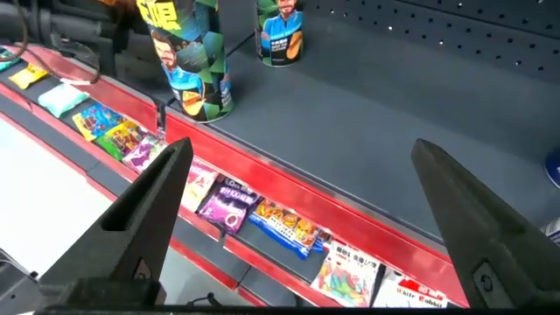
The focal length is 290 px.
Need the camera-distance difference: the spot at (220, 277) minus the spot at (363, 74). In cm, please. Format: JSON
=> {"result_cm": 63.5}
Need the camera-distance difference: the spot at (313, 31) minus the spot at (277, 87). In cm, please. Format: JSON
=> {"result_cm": 7.9}
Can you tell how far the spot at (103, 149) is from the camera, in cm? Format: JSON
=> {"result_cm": 85.3}
